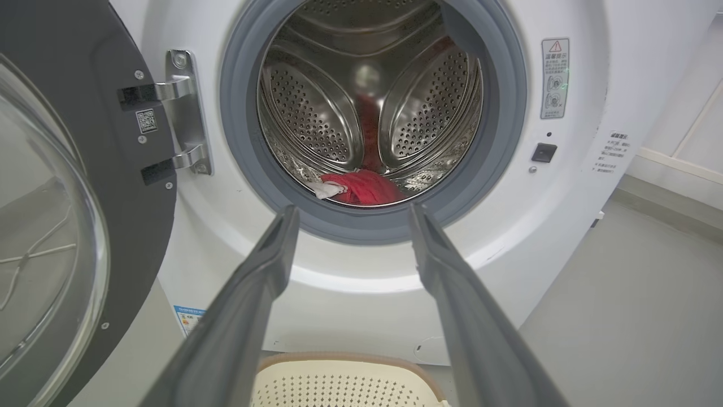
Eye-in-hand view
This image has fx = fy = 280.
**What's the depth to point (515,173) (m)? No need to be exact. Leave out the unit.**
0.34

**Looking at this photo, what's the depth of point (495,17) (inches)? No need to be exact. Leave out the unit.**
10

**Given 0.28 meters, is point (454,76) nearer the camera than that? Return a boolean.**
false

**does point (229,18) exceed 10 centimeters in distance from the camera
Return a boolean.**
true

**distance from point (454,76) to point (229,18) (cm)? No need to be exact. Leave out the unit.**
53

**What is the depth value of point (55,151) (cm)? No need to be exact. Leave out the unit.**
15

